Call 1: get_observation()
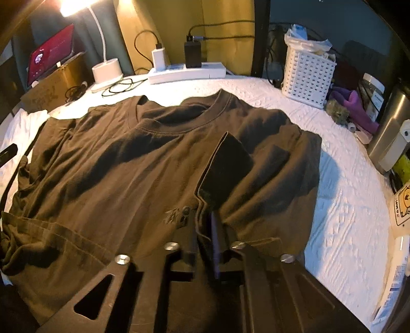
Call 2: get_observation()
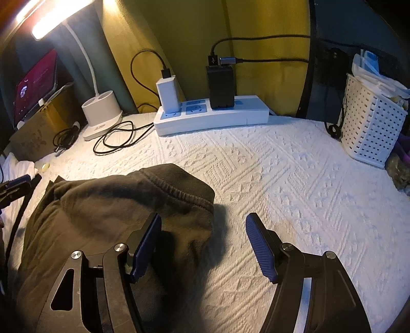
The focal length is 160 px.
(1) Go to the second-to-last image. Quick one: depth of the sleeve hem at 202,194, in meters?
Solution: About 0.13 metres.
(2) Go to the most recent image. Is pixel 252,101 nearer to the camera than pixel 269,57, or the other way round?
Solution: Pixel 269,57.
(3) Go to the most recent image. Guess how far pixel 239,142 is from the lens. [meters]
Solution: About 0.21 metres.
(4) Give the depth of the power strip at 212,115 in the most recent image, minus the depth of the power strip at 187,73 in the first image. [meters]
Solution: -0.08 metres.
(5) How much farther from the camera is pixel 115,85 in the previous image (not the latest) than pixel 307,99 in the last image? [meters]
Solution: 0.13 metres.
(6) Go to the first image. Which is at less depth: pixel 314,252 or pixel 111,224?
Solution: Pixel 314,252.
